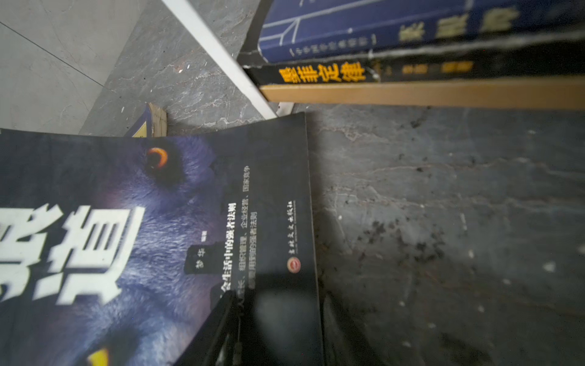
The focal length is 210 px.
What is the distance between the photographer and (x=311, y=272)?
9.3 centimetres

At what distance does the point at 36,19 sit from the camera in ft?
1.20

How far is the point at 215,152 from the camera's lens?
134 mm

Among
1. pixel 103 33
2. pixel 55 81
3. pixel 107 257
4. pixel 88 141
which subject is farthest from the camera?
pixel 103 33

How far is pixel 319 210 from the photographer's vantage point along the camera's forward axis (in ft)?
0.37

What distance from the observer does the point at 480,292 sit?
0.247 ft

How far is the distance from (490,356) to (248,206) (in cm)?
10.8

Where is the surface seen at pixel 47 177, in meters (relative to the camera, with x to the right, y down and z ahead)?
(-0.169, -0.004, 0.150)

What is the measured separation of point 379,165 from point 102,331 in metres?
0.17

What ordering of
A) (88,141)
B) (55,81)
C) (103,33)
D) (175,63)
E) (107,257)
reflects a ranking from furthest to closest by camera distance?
(103,33), (55,81), (175,63), (88,141), (107,257)

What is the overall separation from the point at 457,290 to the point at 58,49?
0.65 meters

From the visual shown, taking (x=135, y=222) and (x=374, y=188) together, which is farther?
(x=135, y=222)

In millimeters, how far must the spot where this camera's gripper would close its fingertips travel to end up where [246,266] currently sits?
21

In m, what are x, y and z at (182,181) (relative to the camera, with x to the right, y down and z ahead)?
(-0.062, -0.001, 0.133)

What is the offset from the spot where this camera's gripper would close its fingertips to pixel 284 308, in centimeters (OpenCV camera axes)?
(0.3, 0.1, -0.3)

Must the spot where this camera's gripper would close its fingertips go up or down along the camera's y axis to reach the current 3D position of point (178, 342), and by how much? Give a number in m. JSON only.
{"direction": "down", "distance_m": 0.021}

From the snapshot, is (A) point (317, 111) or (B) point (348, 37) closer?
(B) point (348, 37)

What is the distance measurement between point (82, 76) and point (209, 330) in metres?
0.58

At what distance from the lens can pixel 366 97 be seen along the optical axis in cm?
8.7

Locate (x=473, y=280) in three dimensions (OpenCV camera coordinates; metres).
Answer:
(0.073, 0.034, 0.077)

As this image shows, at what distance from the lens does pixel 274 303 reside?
0.09 metres

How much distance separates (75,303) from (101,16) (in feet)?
1.84

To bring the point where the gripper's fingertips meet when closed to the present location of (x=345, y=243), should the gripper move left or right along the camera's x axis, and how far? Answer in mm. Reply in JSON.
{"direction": "right", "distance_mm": 34}

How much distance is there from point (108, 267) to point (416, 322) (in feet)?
0.53

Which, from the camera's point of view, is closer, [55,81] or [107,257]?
[107,257]

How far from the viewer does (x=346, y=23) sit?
0.219 feet

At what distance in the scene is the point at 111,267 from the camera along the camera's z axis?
123mm
